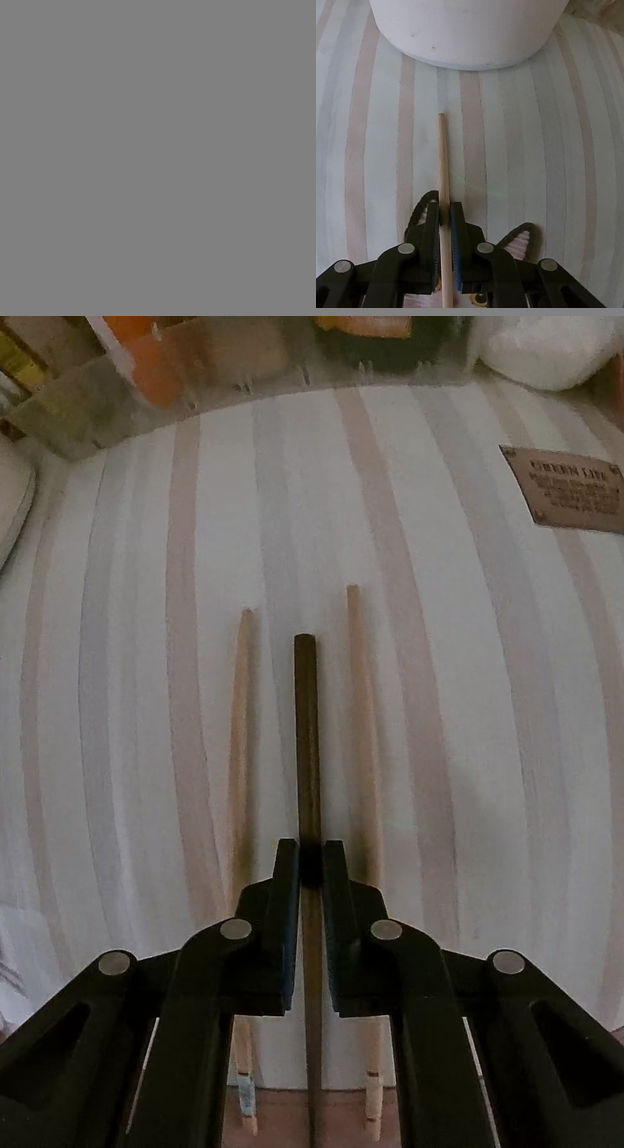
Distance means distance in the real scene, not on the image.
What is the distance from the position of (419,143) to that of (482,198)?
0.054 meters

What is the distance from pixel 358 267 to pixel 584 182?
0.154 m

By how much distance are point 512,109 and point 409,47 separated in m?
0.084

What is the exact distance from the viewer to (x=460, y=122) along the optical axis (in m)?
0.135

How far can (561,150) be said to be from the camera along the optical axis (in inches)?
5.59

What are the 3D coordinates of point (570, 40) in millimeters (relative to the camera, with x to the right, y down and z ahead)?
(104, -111, 166)

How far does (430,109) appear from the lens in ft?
0.440

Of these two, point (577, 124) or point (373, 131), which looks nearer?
point (373, 131)

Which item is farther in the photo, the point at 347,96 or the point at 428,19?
the point at 347,96

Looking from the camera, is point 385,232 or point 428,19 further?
point 385,232

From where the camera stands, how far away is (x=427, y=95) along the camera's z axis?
13.5 cm

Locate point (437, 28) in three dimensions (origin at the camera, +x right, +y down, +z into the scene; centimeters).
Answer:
(-1.6, -7.0, 9.9)

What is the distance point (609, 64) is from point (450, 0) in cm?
18.7

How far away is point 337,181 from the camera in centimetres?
11.7

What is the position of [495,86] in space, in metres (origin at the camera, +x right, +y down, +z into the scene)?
(0.020, -0.049, 0.144)

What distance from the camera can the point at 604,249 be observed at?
5.28 inches

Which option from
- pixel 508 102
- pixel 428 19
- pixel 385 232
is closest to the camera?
pixel 428 19

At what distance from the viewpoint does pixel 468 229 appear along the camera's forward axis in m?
0.091

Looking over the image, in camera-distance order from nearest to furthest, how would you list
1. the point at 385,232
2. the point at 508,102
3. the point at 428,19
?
the point at 428,19 → the point at 385,232 → the point at 508,102

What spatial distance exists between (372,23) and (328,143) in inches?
4.47

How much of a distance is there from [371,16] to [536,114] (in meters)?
0.169

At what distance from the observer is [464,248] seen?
7.7cm

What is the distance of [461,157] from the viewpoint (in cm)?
13.1
